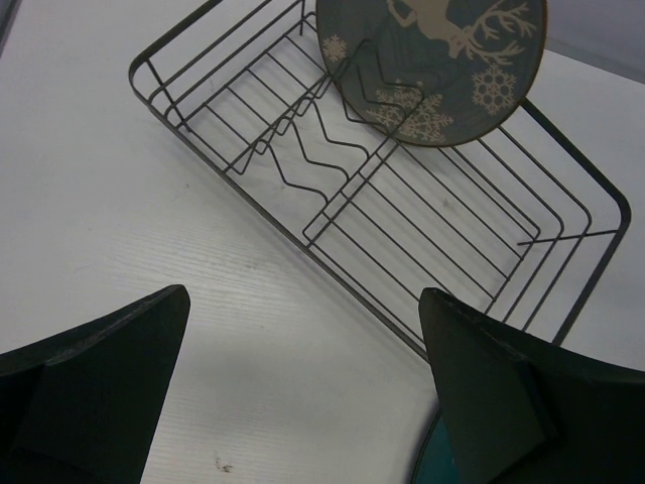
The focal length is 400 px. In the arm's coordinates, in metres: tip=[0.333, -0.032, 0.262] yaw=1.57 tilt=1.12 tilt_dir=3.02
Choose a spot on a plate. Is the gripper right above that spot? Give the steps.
Plate: pixel (433, 71)
Going straight down, the gripper lands at: (251, 318)
Gap right in the image ≈ 0.147 m
Gap up in the image ≈ 0.221 m
Image right, in the arm's axes = (cos(yaw), sin(yaw)) = (cos(1.57), sin(1.57)) = (0.001, 1.000)
Image up, in the arm's axes = (-sin(yaw), cos(yaw)) = (-1.000, 0.001)
Move = gap right × image right + gap up × image up = 0.147 × (0.001, 1.000) + 0.221 × (-1.000, 0.001) = (-0.221, 0.147) m
Target = tip + move = (0.333, -0.032) + (-0.221, 0.147) = (0.112, 0.115) m
Distance to move = √((-0.221)² + 0.147²) = 0.265 m
Lined up (within 0.02 m)? 0.265 ≥ 0.02, so no
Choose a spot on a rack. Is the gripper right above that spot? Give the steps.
Rack: pixel (507, 221)
Going straight down, the gripper lands at: (251, 318)
Gap right in the image ≈ 0.291 m
Gap up in the image ≈ 0.116 m
Image right, in the arm's axes = (cos(yaw), sin(yaw)) = (cos(1.57), sin(1.57)) = (0.001, 1.000)
Image up, in the arm's axes = (-sin(yaw), cos(yaw)) = (-1.000, 0.001)
Move = gap right × image right + gap up × image up = 0.291 × (0.001, 1.000) + 0.116 × (-1.000, 0.001) = (-0.116, 0.291) m
Target = tip + move = (0.333, -0.032) + (-0.116, 0.291) = (0.217, 0.259) m
Distance to move = √((-0.116)² + 0.291²) = 0.313 m
Lined up (within 0.02 m)? 0.313 ≥ 0.02, so no
